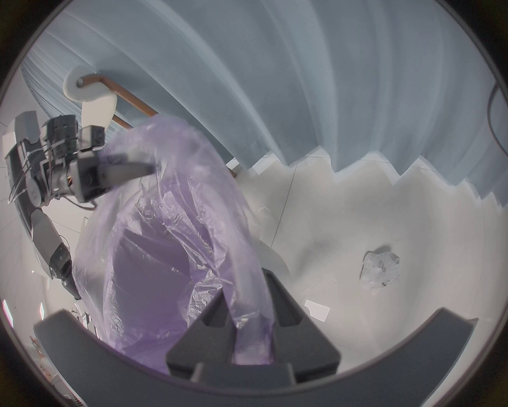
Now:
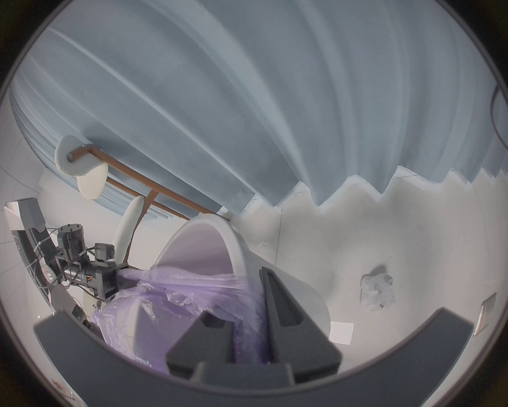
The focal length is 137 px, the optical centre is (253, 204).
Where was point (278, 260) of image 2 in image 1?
[282, 220]
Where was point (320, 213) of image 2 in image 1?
[333, 181]
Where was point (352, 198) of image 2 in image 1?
[370, 174]
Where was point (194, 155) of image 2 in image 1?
[214, 94]
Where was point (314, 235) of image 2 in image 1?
[325, 201]
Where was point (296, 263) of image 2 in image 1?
[301, 226]
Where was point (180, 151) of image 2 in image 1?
[199, 86]
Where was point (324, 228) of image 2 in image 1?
[336, 196]
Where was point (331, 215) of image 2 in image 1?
[345, 185]
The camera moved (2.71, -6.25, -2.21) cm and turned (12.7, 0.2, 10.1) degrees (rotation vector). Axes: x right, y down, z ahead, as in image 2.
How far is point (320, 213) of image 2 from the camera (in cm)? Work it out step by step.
Same point in image 1: (333, 181)
Lens distortion: too large to triangulate
Depth by eye: about 45.1 cm
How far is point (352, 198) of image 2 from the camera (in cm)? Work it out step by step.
Same point in image 1: (370, 174)
Lens distortion: too large to triangulate
Depth by eye: about 39.8 cm
